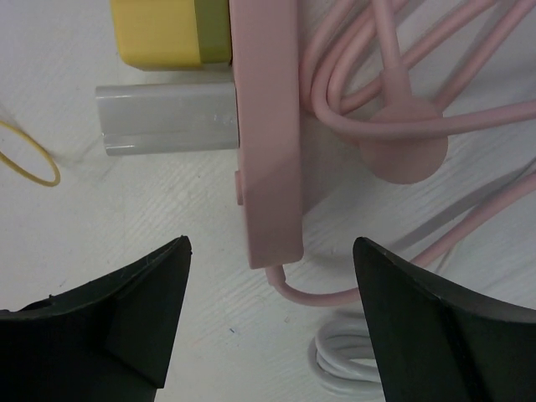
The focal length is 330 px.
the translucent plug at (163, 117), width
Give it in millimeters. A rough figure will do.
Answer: 26
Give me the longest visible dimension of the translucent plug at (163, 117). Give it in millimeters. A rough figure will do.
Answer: 54
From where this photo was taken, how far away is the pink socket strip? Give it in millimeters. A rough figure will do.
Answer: 138
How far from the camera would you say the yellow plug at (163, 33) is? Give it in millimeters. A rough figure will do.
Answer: 125
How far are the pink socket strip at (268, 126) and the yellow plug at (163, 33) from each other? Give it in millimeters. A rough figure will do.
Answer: 53
